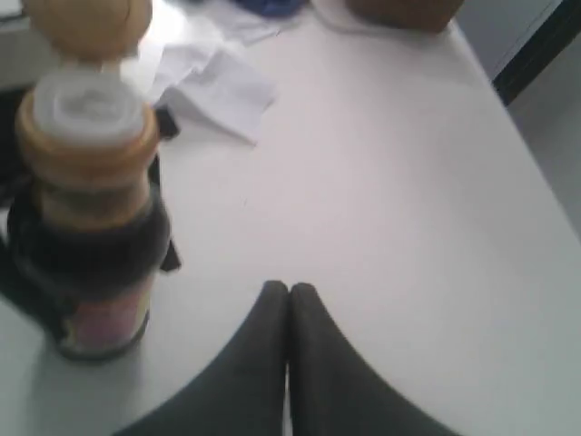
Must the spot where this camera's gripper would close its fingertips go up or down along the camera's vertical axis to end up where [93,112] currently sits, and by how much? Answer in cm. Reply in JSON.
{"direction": "up", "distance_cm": 6.0}

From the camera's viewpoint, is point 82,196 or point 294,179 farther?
point 294,179

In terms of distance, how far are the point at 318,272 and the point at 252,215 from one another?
0.249ft

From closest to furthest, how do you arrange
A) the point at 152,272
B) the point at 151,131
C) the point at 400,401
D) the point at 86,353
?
the point at 400,401 → the point at 151,131 → the point at 152,272 → the point at 86,353

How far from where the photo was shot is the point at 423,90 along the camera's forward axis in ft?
1.915

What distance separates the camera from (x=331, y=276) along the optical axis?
1.260 feet

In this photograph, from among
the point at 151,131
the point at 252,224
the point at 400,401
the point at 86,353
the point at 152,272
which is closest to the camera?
the point at 400,401

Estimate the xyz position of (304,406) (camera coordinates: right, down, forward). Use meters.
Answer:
(0.002, 0.033, 0.071)

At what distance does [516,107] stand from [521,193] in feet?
2.325

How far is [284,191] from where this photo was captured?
16.60 inches

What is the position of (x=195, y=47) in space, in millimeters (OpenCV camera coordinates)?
(-102, -163, 489)

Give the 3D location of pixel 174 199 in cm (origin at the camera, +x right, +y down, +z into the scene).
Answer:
(-9.7, 0.1, 38.0)

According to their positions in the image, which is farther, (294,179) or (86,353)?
(294,179)

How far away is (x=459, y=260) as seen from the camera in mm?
437

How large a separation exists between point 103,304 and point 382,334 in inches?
9.22

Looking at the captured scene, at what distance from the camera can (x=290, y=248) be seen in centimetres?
38.8

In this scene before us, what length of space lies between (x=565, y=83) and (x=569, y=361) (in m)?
0.791

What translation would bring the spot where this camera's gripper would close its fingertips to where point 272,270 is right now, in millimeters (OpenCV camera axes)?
(-13, 28, 250)

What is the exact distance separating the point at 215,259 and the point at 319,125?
0.662 ft

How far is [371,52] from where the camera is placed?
0.599 m

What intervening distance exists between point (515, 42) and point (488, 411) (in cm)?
91.4

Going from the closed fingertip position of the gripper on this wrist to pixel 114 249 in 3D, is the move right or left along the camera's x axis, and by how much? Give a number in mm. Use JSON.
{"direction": "left", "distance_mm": 72}

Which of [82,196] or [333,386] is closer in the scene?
[333,386]

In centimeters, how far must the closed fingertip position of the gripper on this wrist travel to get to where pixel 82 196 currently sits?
9.1

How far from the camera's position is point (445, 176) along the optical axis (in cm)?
50.1

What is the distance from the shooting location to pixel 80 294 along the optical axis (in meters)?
0.193

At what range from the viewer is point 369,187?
45.6cm
